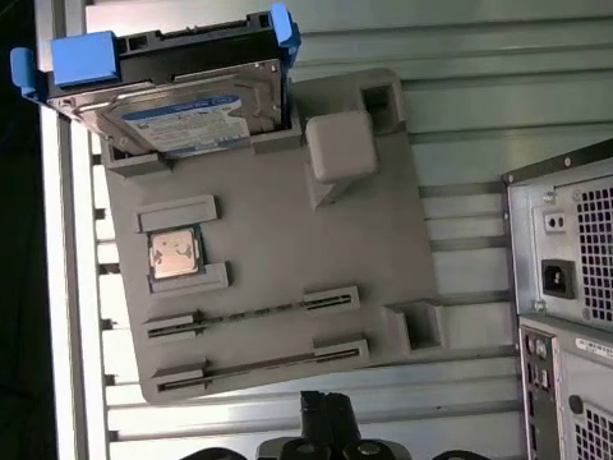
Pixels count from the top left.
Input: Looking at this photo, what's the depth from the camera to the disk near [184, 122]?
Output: It's 26.9 cm away.
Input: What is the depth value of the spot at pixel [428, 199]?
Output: About 37.2 cm from the camera.
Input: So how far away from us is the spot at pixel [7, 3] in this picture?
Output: 116.3 cm, roughly.
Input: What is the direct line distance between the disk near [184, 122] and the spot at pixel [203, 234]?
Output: I'd say 10.7 cm.
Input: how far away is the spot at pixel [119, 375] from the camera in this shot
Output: Around 35.8 cm.
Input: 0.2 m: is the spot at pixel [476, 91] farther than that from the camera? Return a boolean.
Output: true
